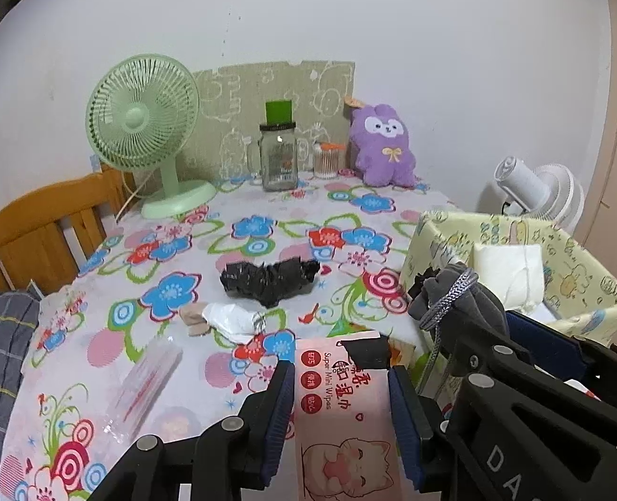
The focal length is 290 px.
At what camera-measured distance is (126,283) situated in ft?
1.155

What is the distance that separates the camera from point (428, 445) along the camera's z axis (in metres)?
0.055

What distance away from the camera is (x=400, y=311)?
0.937ft

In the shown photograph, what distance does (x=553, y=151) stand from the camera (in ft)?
2.407

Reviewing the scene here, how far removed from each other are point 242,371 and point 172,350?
6.9cm

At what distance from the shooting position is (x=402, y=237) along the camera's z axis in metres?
0.415

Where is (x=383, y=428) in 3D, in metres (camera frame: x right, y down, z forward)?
(0.027, 0.064, 0.090)

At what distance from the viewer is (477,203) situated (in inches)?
32.60

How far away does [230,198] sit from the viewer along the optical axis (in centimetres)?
57.6

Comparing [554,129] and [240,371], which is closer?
[240,371]

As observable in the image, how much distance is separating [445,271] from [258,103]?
2.082 ft

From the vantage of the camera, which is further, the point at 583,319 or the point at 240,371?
the point at 240,371

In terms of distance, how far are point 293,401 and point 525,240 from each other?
310 mm

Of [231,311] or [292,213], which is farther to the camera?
[292,213]

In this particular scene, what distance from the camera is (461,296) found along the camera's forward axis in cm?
12.1

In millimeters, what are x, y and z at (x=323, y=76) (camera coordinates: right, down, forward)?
(25, -417, 602)

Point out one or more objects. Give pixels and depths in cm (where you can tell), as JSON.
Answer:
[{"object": "black crumpled bag", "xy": [269, 277], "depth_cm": 30.1}, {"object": "floral tablecloth", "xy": [170, 296], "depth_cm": 32.3}, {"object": "clear plastic sleeve", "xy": [144, 385]}, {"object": "purple plush toy", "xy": [383, 146], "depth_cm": 58.4}, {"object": "glass mug jar", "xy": [279, 156]}, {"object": "green desk fan", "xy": [144, 120], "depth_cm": 39.1}]

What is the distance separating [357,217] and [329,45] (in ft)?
1.451
